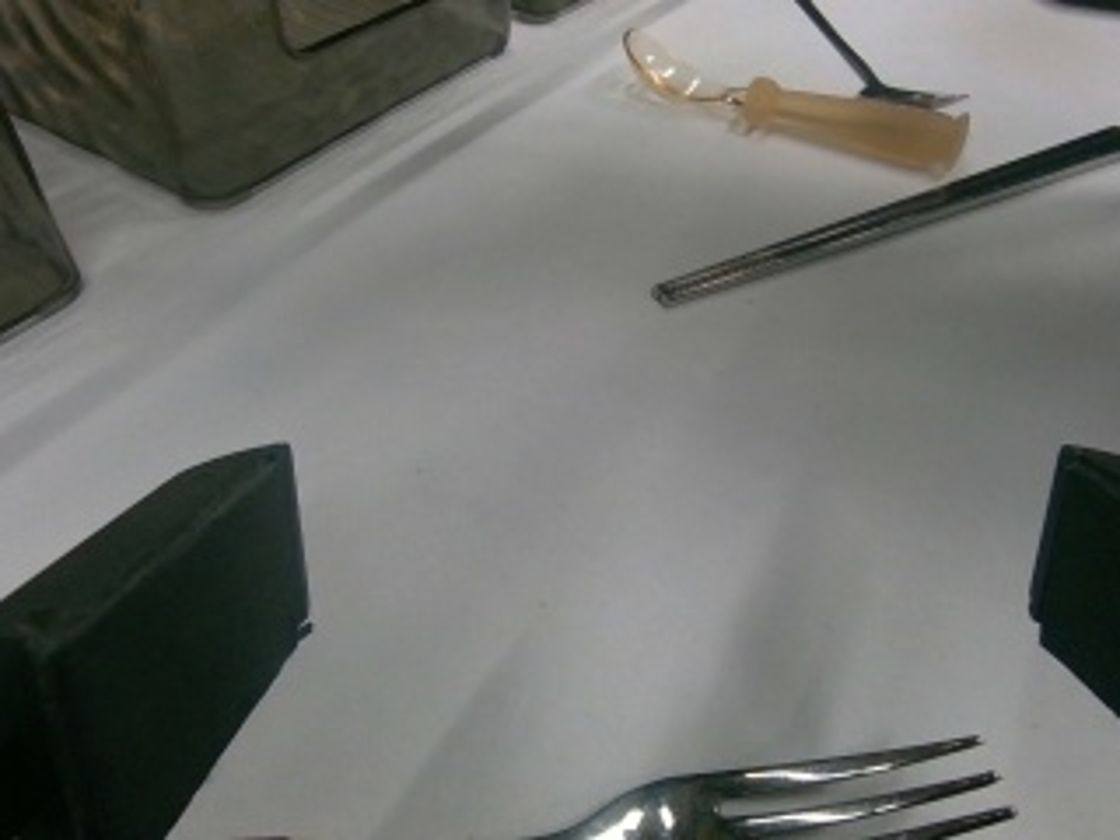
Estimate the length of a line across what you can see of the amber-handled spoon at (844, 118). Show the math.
Physical span ≈ 12.5 cm
Opposite edges: (632, 63), (960, 148)
Apparent span = √((960 − 632)² + (148 − 63)²) = 339 px
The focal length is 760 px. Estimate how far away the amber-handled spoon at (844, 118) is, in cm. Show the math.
Depth = focal length × physical span ÷ apparent span = 760 × 12.5 ÷ 339 = 28.0 cm
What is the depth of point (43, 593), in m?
0.06
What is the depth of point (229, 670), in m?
0.08
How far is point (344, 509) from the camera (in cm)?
15.0
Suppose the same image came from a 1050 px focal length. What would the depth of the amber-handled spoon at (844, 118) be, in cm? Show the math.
Depth = focal length × physical span ÷ apparent span = 1050 × 12.5 ÷ 339 = 38.7 cm
